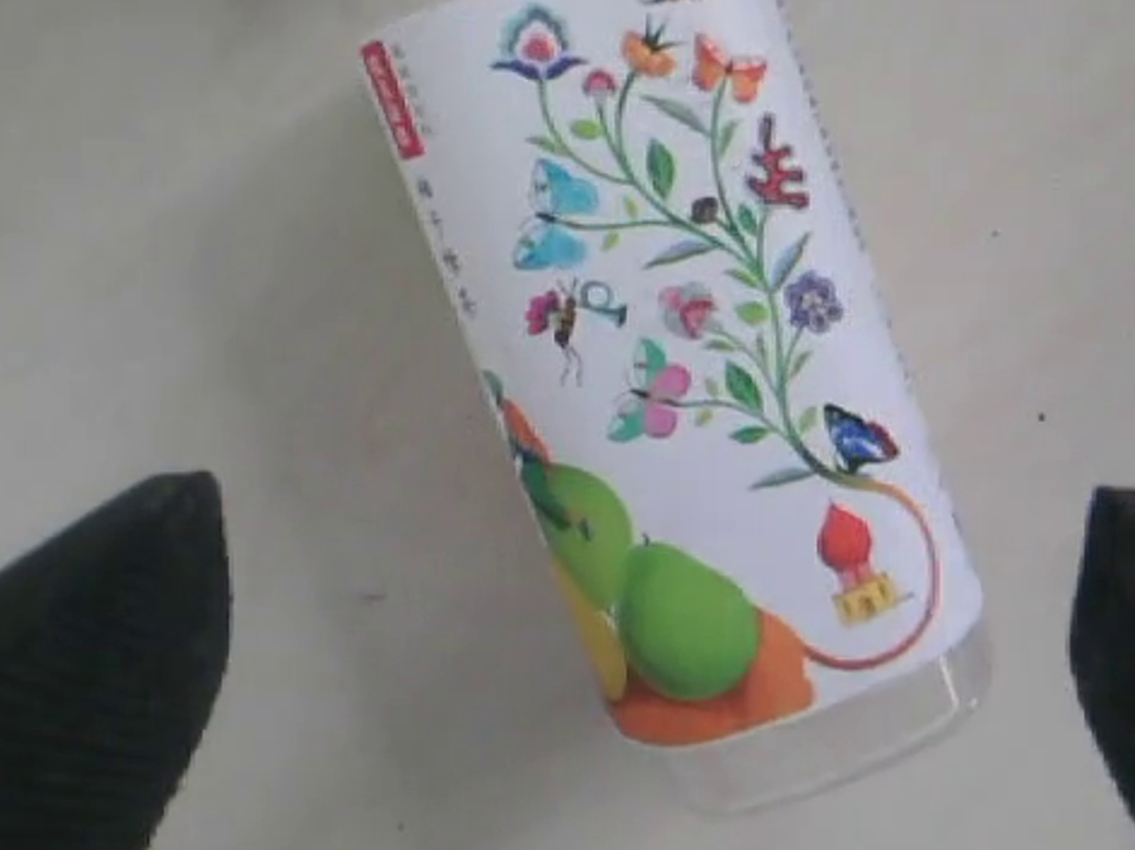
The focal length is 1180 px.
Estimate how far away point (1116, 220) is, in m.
0.229
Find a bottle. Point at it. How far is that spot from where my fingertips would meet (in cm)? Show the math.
Where the fingertips would meet: pixel (672, 568), depth ≈ 12.0 cm
Bottle: pixel (581, 75), depth ≈ 14.7 cm
Ahead = object depth - fingertip depth = 14.7 - 12.0 = 2.7 cm
Right of the fingertips ≈ -1.1 cm
Down from the fingertips ≈ -5.4 cm
Distance = √(ahead² + right² + down²) = √(2.7² + (-1.1)² + (-5.4)²) = 6.1 cm
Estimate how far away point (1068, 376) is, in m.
0.232
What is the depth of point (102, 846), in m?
0.096
